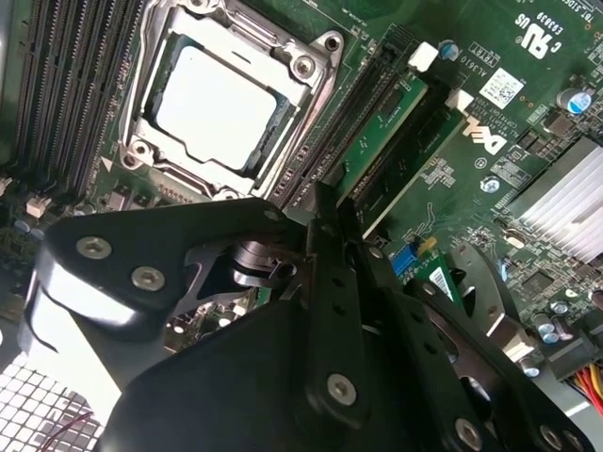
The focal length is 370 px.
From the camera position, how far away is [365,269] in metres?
0.118

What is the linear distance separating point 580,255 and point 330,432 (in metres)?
0.168

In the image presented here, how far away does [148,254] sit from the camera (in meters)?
0.080

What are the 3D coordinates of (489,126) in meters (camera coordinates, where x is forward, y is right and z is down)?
(0.156, 0.080, -0.041)

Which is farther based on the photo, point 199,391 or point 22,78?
point 22,78

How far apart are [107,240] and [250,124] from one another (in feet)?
0.312

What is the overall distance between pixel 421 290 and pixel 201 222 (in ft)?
0.237

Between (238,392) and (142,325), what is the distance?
23mm

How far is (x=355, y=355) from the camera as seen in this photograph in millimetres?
74

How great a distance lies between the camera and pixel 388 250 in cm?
19.3

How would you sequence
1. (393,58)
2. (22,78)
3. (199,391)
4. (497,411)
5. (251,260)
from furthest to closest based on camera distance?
(22,78), (393,58), (251,260), (497,411), (199,391)

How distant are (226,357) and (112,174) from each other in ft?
0.491

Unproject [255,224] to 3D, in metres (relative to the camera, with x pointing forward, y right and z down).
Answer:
(0.111, -0.013, 0.000)

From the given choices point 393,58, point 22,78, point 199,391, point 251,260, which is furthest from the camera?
point 22,78

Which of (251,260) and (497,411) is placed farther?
(251,260)

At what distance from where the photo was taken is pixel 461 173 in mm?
168

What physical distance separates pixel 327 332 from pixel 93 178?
0.164 m

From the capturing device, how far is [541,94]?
14.8cm

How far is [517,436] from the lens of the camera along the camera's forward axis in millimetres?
81

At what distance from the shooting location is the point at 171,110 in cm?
15.9

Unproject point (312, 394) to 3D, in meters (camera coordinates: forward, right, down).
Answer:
(0.062, 0.002, 0.029)

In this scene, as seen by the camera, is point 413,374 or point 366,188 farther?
point 366,188

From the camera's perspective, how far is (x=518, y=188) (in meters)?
0.169
